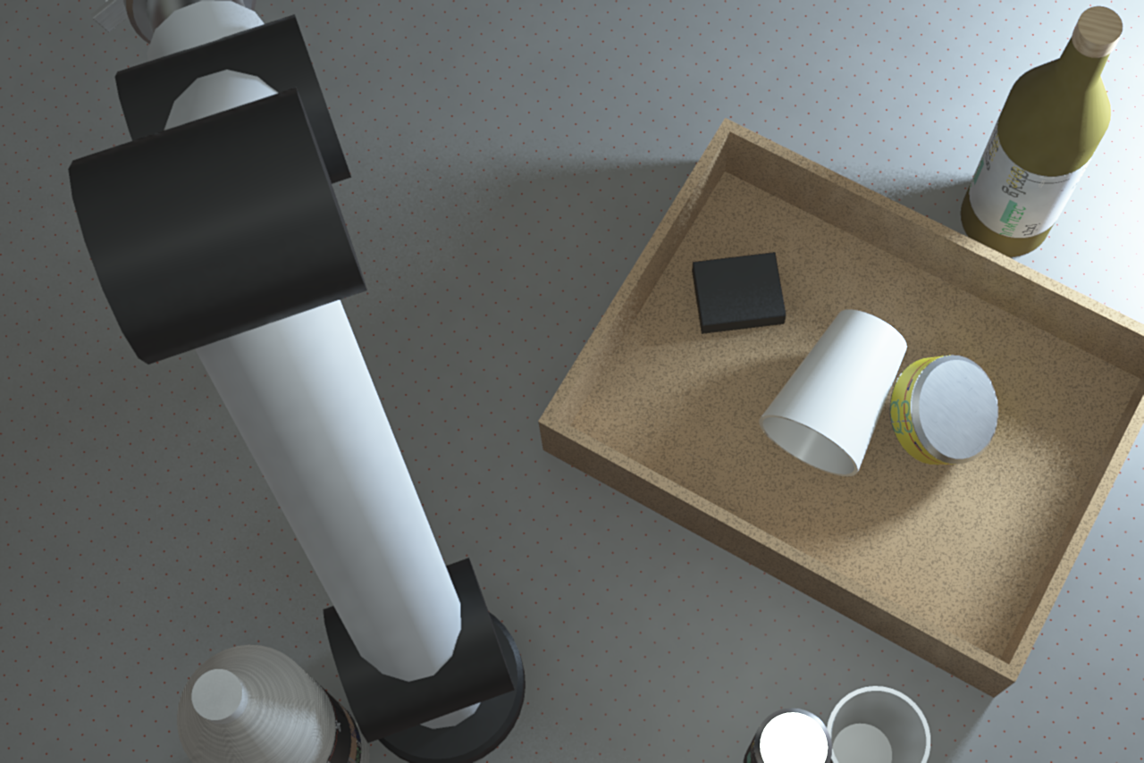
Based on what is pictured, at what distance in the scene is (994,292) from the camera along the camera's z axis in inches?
53.37

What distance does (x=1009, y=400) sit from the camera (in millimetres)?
1348

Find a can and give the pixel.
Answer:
[944,410]

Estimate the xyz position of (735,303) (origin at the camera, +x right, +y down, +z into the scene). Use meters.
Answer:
(0.133, -0.064, 1.362)

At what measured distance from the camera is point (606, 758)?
4.156 feet

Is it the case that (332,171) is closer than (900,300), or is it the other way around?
(332,171)

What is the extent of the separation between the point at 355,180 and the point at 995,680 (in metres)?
0.669

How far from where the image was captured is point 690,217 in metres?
1.385

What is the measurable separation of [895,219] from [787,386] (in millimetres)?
168

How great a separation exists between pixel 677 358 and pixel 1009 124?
32.3 centimetres

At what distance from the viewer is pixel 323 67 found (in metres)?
1.475

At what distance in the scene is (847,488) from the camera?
1328mm

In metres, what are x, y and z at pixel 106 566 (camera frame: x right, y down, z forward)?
(-0.371, 0.148, 1.330)

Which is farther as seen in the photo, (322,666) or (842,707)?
(322,666)

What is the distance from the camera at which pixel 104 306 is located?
1.406 meters

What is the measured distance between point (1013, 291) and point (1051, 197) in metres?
0.087

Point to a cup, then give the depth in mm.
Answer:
(836, 394), 1269 mm

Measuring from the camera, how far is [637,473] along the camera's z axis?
1.263m
